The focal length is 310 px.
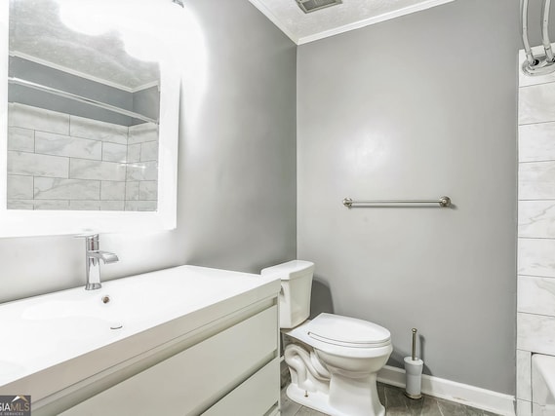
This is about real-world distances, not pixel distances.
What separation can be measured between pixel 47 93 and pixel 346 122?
1713 millimetres

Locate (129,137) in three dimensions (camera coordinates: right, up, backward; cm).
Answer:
(-59, 28, -124)

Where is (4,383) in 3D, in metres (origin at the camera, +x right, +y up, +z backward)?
(-0.38, -0.24, -0.43)

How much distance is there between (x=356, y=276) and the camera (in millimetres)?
2123

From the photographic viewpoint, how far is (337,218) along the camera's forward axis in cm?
220

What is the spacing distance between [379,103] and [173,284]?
67.3 inches

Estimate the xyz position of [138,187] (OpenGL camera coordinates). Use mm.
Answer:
(-565, 84, -1271)

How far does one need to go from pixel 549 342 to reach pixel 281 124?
1955mm

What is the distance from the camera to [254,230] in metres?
1.90

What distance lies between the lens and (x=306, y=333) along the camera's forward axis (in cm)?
178

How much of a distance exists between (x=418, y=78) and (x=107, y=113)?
70.1 inches

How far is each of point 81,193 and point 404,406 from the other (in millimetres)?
1945

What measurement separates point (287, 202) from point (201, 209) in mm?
828

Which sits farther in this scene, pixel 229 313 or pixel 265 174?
pixel 265 174

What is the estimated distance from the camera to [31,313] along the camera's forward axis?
0.84 meters

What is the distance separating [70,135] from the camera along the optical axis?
1.04 m

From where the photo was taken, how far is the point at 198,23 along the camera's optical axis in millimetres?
1535

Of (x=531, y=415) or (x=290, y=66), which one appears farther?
(x=290, y=66)

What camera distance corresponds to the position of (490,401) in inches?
67.6

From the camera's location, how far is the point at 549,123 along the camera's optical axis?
61.5 inches

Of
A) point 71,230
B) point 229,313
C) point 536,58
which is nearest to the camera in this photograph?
point 229,313

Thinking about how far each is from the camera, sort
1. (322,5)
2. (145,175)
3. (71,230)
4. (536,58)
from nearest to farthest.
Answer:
(71,230) < (145,175) < (536,58) < (322,5)

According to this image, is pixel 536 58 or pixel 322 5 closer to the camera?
pixel 536 58
